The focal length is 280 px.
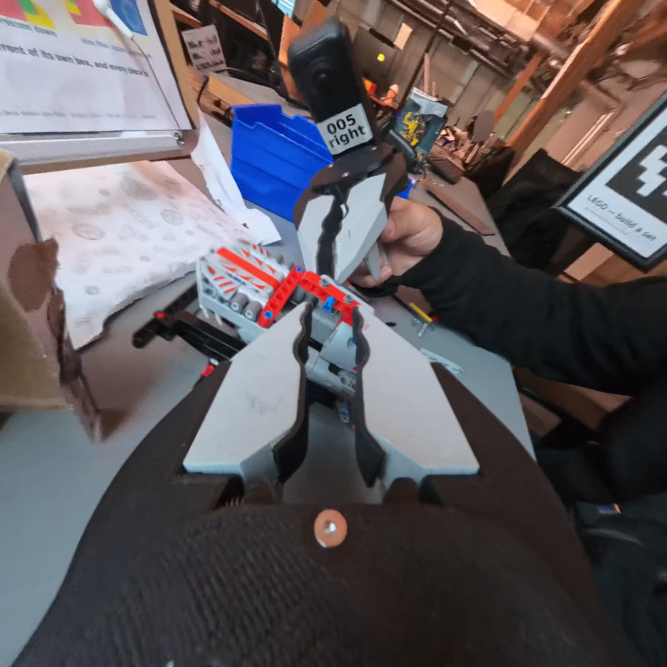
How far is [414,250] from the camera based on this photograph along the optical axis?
0.282 metres

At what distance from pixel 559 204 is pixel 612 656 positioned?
0.853 metres

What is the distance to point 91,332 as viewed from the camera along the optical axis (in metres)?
0.183

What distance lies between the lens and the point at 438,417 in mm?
75

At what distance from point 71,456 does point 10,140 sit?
0.606 ft

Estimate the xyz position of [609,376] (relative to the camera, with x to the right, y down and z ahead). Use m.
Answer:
(0.352, 0.055, 0.357)

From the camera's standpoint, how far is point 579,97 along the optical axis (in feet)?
15.484

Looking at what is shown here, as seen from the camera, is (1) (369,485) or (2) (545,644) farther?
(1) (369,485)

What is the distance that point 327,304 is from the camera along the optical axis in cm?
14.8

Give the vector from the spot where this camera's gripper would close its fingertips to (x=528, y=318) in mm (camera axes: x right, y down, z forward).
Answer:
(254, -5, 212)

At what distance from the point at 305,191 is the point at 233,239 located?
111 millimetres

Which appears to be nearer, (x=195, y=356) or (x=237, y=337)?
(x=237, y=337)

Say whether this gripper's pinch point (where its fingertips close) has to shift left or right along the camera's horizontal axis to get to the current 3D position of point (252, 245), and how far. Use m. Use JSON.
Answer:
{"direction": "left", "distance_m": 0.048}

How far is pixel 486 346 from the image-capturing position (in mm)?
403

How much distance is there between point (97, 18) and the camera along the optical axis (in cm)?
21.3

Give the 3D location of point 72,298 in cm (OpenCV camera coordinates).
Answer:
(-17.3, -2.3, 18.5)

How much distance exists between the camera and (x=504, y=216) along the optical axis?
43.08 inches

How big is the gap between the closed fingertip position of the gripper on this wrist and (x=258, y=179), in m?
0.331

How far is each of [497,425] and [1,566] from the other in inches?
7.54

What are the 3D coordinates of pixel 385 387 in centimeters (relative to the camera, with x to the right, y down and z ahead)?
(1.6, 1.6, 8.4)

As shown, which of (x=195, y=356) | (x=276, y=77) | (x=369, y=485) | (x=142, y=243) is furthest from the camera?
(x=276, y=77)

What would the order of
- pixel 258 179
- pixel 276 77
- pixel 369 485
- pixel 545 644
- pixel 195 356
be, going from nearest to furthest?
pixel 545 644
pixel 369 485
pixel 195 356
pixel 258 179
pixel 276 77

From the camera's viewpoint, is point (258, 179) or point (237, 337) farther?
point (258, 179)

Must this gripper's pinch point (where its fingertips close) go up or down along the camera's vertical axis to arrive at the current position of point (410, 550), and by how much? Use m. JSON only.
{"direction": "down", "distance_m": 0.052}

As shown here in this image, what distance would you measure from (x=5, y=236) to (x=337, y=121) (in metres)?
0.231

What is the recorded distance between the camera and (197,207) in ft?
1.023

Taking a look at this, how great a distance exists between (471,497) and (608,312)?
0.420 meters
